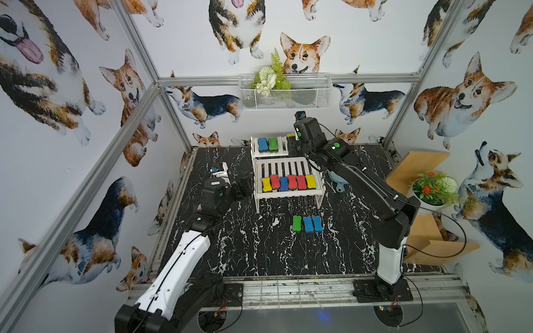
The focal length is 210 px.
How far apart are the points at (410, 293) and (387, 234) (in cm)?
44.3
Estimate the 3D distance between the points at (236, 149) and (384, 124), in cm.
86.3
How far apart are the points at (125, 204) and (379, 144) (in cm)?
130.2
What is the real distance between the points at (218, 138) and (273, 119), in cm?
35.8
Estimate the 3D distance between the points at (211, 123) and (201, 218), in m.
0.713
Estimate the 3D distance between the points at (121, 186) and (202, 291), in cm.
45.9
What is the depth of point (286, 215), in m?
0.957
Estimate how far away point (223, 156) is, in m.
1.203
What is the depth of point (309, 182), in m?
0.898
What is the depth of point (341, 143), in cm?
55.3
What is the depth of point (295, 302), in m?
0.743
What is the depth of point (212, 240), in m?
0.559
